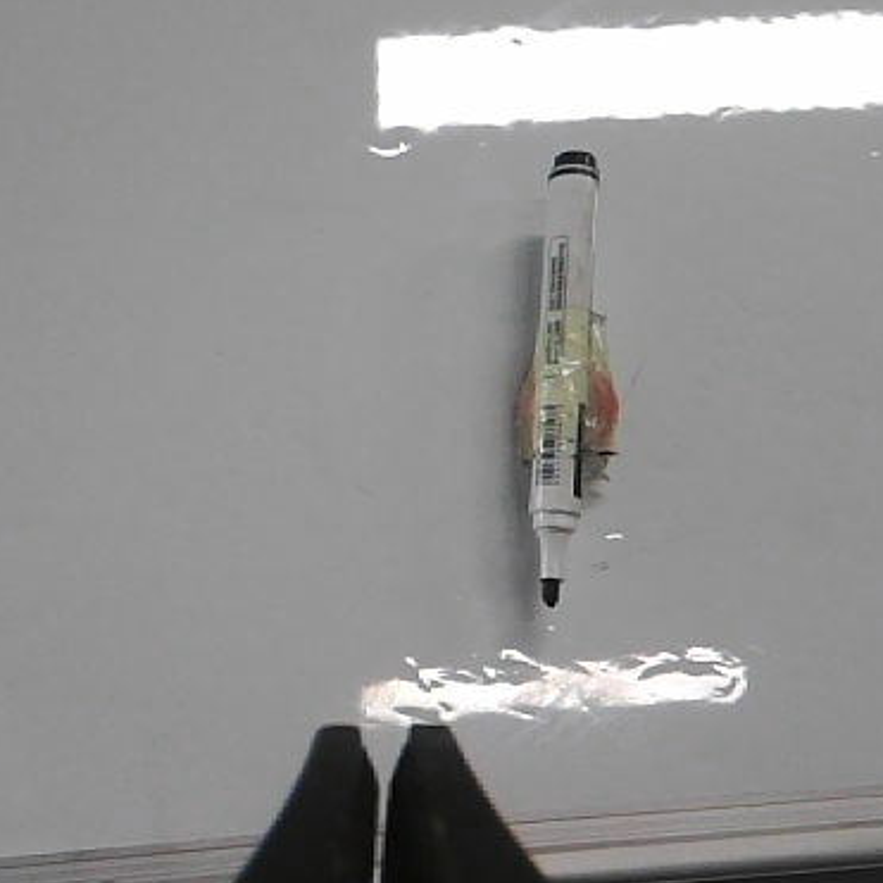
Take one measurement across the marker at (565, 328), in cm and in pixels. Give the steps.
Physical size ≈ 13.3 cm
Opposite edges: (544, 600), (579, 154)
Size in pixels = √((579 - 544)² + (600 - 154)²) = 447 px
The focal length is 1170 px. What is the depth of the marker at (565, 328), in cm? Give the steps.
Depth = focal length × physical size / size in pixels = 1170 × 13.3 / 447 = 34.8 cm
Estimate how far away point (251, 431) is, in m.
0.349
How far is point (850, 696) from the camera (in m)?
0.342
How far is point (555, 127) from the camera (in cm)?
38.3
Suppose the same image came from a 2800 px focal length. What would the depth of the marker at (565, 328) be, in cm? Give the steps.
Depth = focal length × physical size / size in pixels = 2800 × 13.3 / 447 = 83.3 cm
